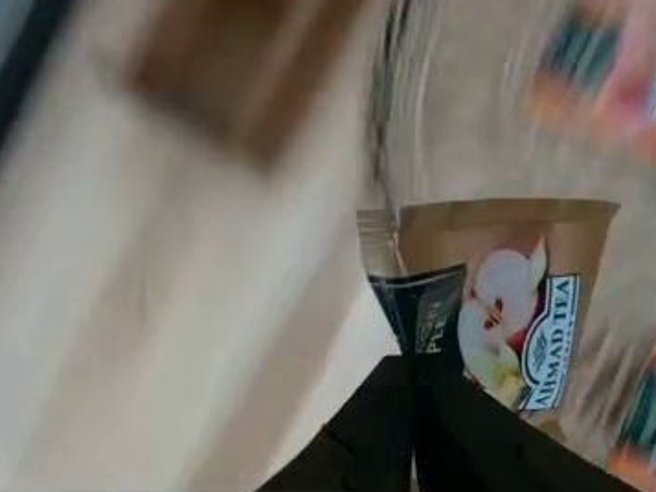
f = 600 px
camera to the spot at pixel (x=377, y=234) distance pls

about 0.101 meters

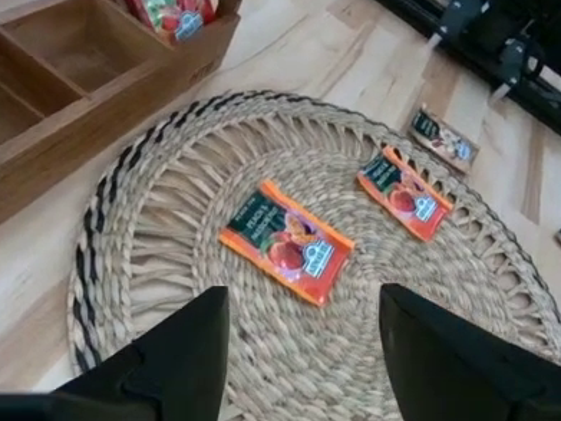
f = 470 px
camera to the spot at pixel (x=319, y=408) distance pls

about 0.245 meters

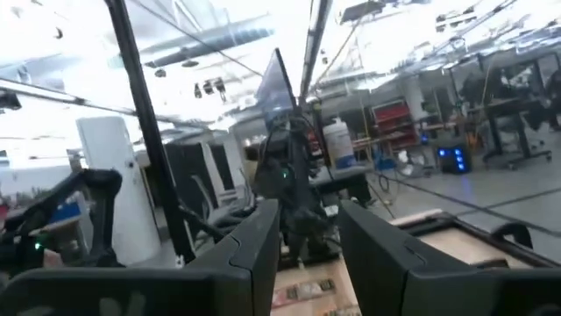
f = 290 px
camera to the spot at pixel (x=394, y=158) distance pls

about 4.818 meters

